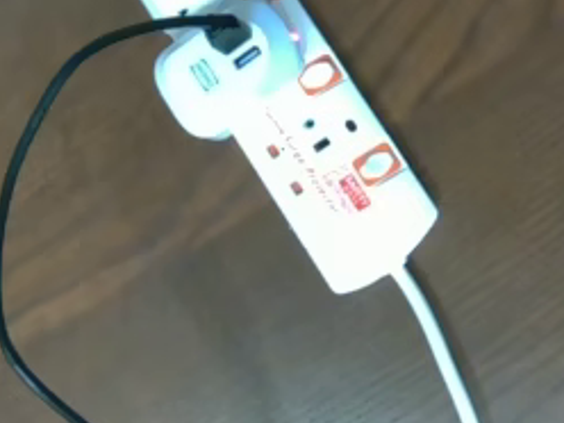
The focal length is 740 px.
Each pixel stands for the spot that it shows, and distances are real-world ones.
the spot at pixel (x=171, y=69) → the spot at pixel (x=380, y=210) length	12 centimetres
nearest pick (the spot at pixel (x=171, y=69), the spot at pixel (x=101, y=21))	The spot at pixel (x=171, y=69)
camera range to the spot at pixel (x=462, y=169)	39 centimetres
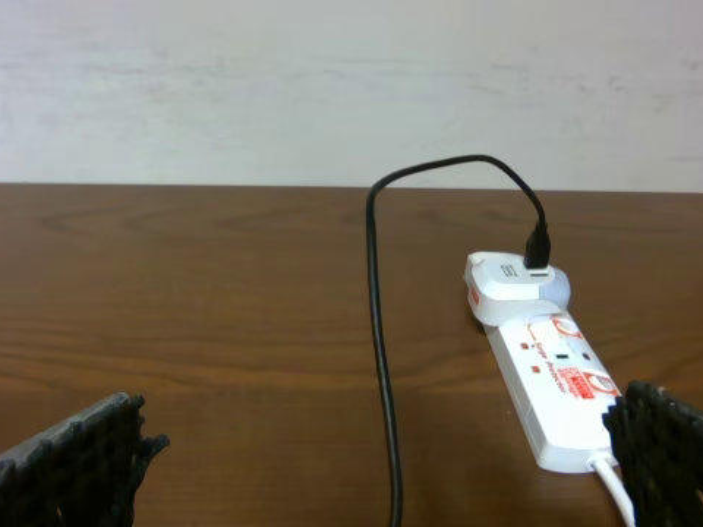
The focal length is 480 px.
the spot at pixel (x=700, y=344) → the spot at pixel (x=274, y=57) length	50 centimetres
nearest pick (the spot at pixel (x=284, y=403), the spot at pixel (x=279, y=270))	The spot at pixel (x=284, y=403)
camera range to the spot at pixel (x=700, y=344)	36 centimetres
